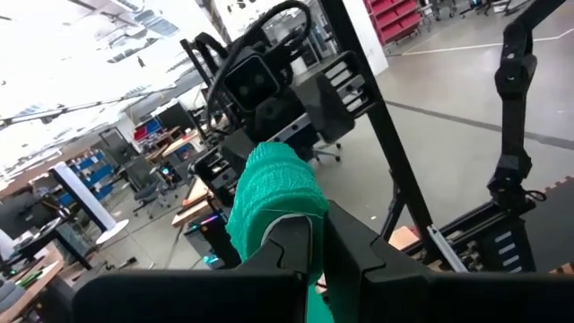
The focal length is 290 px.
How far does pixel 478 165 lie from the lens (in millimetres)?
2143

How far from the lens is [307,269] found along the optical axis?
6.0 cm

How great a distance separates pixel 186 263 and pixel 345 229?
9.891 ft

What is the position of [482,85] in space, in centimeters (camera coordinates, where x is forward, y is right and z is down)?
(312.5, 211.1, -85.0)

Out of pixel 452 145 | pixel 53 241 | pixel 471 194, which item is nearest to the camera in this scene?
pixel 471 194

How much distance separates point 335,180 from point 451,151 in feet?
3.595

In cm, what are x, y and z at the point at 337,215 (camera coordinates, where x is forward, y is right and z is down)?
(9.0, 1.5, 1.6)

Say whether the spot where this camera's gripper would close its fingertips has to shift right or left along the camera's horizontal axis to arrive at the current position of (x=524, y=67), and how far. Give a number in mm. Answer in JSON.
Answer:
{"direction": "right", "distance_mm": 459}

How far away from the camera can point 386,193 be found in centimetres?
242.3

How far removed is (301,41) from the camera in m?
0.270

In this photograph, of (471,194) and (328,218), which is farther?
(471,194)

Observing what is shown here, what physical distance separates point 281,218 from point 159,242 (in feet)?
12.595

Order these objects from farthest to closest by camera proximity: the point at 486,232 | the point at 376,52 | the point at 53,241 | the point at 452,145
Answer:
the point at 376,52 > the point at 53,241 > the point at 452,145 > the point at 486,232

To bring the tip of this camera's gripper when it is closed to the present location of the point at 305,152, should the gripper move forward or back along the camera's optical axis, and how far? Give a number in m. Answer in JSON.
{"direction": "forward", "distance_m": 0.178}

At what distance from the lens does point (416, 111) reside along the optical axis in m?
3.421

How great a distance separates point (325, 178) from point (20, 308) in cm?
251.4

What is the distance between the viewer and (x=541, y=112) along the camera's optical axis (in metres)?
2.340

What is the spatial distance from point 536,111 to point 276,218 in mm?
3119

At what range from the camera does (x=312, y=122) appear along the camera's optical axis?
0.832 feet

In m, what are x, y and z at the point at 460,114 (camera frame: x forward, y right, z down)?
(2.863, 1.706, -0.491)

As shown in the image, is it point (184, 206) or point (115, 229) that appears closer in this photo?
point (184, 206)

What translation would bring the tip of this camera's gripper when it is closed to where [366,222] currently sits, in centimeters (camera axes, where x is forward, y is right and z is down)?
(212.3, 58.6, 43.6)

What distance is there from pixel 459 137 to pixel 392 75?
270.2 cm

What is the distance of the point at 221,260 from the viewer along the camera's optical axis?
7.609ft

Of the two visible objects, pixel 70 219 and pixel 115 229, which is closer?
pixel 115 229

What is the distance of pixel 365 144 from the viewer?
134.10 inches

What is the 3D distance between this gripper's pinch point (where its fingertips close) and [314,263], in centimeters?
2.0
